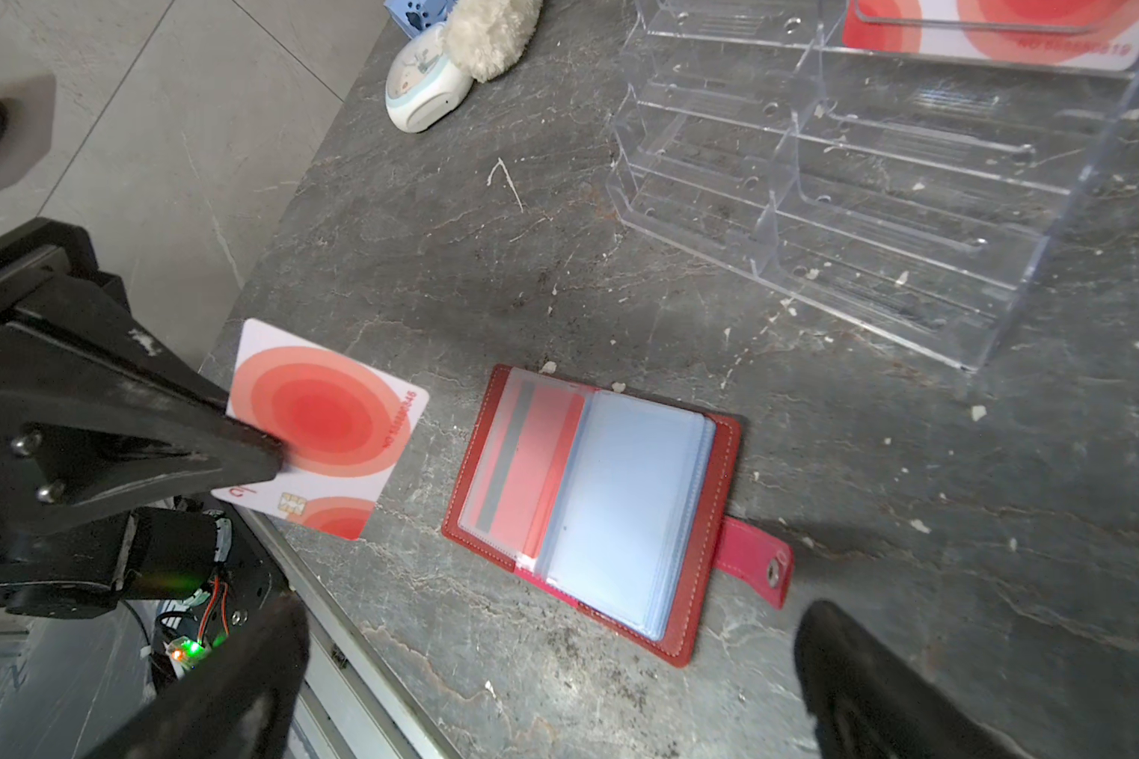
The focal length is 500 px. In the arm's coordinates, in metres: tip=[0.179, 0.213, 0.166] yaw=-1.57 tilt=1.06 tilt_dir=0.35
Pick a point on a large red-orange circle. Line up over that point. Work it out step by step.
Large red-orange circle: at (308, 395)
Spot straight below the gripper: (742, 621)
Gap right in the image ≈ -0.082 m
Gap up in the image ≈ 0.059 m
Image right, in the arm's axes = (cos(yaw), sin(yaw)) = (cos(-1.57), sin(-1.57)) = (0.001, -1.000)
Image up, in the arm's axes = (-sin(yaw), cos(yaw)) = (1.000, 0.001)
Move = gap right * image right + gap up * image up = -0.082 * (0.001, -1.000) + 0.059 * (1.000, 0.001) = (0.059, 0.082) m
Goal = tip + move = (0.179, 0.213) + (0.059, 0.082) = (0.238, 0.295) m
Distance to move = sqrt(0.059^2 + 0.082^2) = 0.101 m
Lined up before moving (within 0.02 m)? 0.101 >= 0.02, so no
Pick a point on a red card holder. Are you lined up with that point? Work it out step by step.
Red card holder: at (757, 556)
Spot straight below the gripper: (742, 621)
Gap right in the image ≈ 0.014 m
Gap up in the image ≈ 0.022 m
Image right, in the arm's axes = (cos(yaw), sin(yaw)) = (cos(-1.57), sin(-1.57)) = (0.001, -1.000)
Image up, in the arm's axes = (-sin(yaw), cos(yaw)) = (1.000, 0.001)
Move = gap right * image right + gap up * image up = 0.014 * (0.001, -1.000) + 0.022 * (1.000, 0.001) = (0.022, -0.014) m
Goal = tip + move = (0.179, 0.213) + (0.022, -0.014) = (0.201, 0.199) m
Distance to move = sqrt(0.022^2 + (-0.014)^2) = 0.026 m
Lined up (within 0.02 m)? 0.026 >= 0.02, so no
